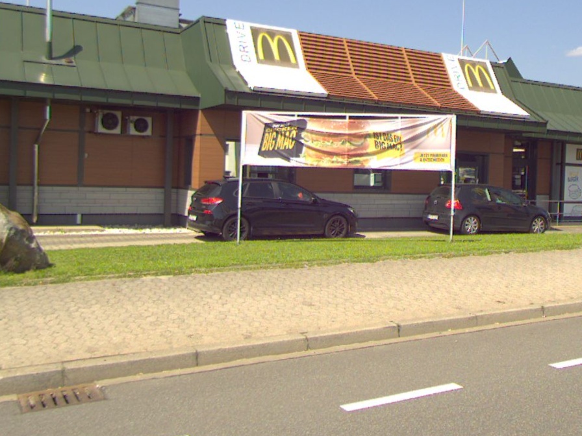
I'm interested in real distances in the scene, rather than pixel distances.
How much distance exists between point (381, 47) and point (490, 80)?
406 centimetres

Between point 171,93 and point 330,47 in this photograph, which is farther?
point 330,47

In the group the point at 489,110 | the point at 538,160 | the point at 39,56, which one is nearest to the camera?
the point at 39,56

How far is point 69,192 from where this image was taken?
56.1 ft

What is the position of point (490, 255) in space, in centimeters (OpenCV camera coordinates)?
(317, 57, 997)

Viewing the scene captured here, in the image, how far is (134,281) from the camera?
765cm

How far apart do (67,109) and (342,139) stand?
8374 mm

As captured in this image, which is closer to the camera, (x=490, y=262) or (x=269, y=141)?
(x=490, y=262)

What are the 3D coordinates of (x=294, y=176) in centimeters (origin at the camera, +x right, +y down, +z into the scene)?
(12, -111, 1778)

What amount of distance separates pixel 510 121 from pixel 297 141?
9401 millimetres

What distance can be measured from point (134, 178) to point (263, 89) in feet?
15.6

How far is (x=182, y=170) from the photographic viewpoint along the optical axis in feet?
57.9

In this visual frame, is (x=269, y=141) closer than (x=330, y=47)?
Yes

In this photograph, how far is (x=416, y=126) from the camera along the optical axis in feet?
38.6

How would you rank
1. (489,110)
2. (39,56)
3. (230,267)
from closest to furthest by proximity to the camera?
(230,267) < (39,56) < (489,110)

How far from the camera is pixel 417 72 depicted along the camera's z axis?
61.6 feet

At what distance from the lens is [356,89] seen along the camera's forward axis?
16.6m

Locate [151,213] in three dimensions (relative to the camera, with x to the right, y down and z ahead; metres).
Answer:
(-3.80, -0.15, 18.11)

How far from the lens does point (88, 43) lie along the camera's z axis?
16.7m

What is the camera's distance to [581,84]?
83.7ft

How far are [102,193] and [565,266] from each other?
12244 mm

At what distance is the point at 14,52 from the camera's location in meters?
15.7

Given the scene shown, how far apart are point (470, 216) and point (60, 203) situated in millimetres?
10999
